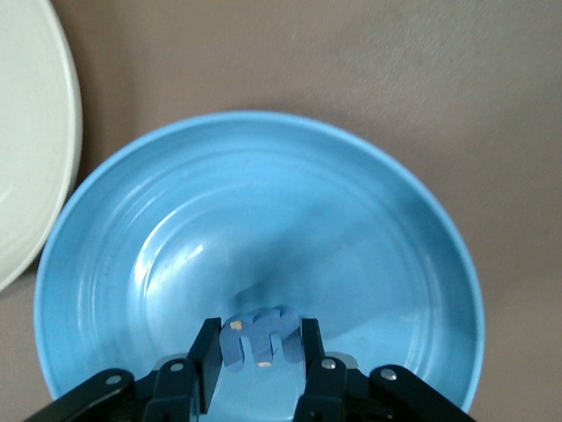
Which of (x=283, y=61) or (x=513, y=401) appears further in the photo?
(x=513, y=401)

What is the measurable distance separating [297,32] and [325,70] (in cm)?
2.1

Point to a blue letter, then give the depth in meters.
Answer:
(261, 334), 0.144 meters

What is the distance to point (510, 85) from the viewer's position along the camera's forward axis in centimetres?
15.0

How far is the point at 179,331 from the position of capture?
7.01 inches

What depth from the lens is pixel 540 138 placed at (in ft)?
0.50

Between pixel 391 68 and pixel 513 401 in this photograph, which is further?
pixel 513 401

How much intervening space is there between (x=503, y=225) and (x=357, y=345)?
0.299ft

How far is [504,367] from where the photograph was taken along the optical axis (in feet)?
0.56

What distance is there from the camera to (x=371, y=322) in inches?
6.61

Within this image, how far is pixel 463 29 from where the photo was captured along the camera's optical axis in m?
0.15

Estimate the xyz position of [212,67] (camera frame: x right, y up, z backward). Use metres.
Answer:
(-0.033, 0.068, -0.158)

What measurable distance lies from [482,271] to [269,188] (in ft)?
0.36

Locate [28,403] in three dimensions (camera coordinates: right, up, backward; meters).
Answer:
(-0.149, -0.112, -0.198)

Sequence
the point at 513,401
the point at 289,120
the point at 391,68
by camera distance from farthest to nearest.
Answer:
the point at 513,401 → the point at 391,68 → the point at 289,120

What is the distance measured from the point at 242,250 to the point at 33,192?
109 mm

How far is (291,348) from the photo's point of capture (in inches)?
5.66

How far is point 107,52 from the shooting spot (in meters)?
0.16
